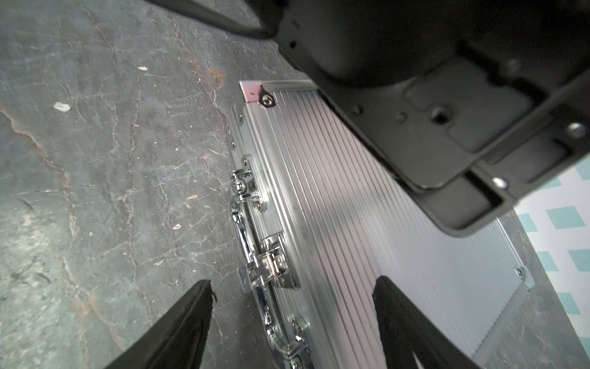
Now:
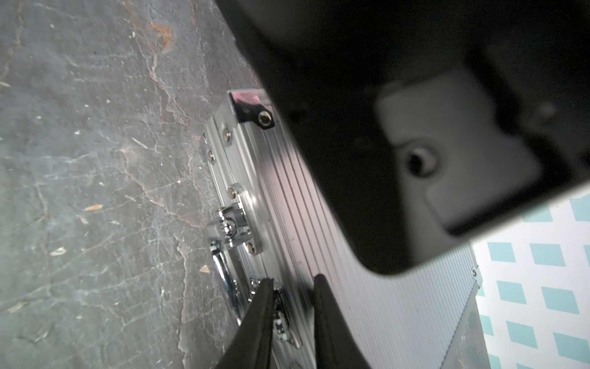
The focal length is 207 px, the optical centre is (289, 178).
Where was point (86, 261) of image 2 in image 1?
[193, 233]
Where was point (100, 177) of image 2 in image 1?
[193, 177]
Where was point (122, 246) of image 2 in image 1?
[213, 222]
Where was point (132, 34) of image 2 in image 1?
[198, 80]
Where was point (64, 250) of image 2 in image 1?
[179, 225]
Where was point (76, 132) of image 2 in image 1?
[176, 149]
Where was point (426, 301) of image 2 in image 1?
[471, 250]
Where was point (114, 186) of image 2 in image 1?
[202, 182]
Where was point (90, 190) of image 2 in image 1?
[189, 185]
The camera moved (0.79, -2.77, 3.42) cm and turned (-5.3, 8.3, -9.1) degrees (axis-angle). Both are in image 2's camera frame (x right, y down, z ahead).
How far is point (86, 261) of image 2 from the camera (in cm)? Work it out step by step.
Same point in image 1: (193, 233)
Lens distortion: small
Corrected for the turn = (193, 233) rotated by (5.3, -8.3, 9.1) degrees = (149, 197)
Parallax in y = 197 - 261 = -64 px
Pixels from centre = 197 - 178 = 19 px
Depth = (focal length × move down - pixels from centre × move ahead) / parallax = (207 × (-2.77) - 19 × 3.42) / (-64) = (-573.39 - 64.98) / (-64) = -638.37 / (-64) = 10.0 cm
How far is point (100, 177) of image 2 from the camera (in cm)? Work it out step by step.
Same point in image 1: (193, 177)
Lens distortion: small
Corrected for the turn = (193, 177) rotated by (5.3, -8.3, 9.1) degrees = (156, 138)
Parallax in x = 156 - 100 = 56 px
Pixels from centre = 156 - 289 = -133 px
Depth = (focal length × move right - pixels from centre × move ahead) / parallax = (207 × 0.79 - (-133) × 3.42) / 56 = (163.53 - (-454.86)) / 56 = 618.39 / 56 = 11.0 cm
